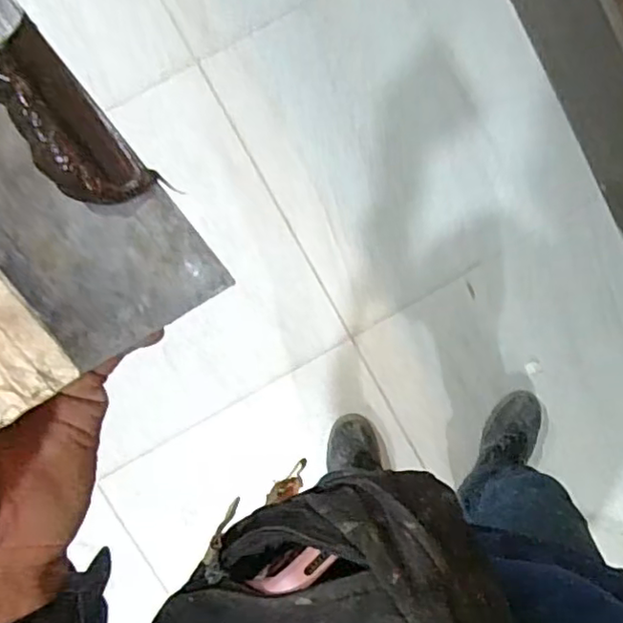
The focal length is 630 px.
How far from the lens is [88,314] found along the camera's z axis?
206 mm

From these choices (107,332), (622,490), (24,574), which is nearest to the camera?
(107,332)

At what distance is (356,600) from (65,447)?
12.6cm

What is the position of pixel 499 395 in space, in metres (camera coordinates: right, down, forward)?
(0.411, 0.183, 1.313)

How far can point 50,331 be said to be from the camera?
0.690ft

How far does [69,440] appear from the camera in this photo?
24.8 centimetres

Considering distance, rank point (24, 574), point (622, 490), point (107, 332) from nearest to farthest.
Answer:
1. point (107, 332)
2. point (24, 574)
3. point (622, 490)

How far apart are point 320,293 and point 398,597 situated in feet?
3.702

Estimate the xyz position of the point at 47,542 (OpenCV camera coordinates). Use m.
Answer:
(-0.095, 0.086, 0.233)

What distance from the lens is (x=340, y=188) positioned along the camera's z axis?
1.378m

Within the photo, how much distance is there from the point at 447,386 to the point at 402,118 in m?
0.555

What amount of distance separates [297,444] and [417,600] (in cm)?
111.5

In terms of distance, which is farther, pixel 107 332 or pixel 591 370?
pixel 591 370

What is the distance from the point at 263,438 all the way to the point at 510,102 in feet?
2.780

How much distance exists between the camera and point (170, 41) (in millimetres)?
1417

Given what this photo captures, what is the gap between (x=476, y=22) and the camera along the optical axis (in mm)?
1353

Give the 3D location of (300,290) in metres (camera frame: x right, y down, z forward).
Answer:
(-0.012, -0.030, 1.346)

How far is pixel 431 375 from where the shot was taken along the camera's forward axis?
1342 mm

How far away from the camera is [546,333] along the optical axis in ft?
4.319

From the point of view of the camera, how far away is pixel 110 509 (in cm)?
131.0

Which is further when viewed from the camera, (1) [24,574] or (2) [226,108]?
(2) [226,108]

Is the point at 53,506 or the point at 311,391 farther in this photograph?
the point at 311,391

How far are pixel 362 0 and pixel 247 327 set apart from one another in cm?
69.2
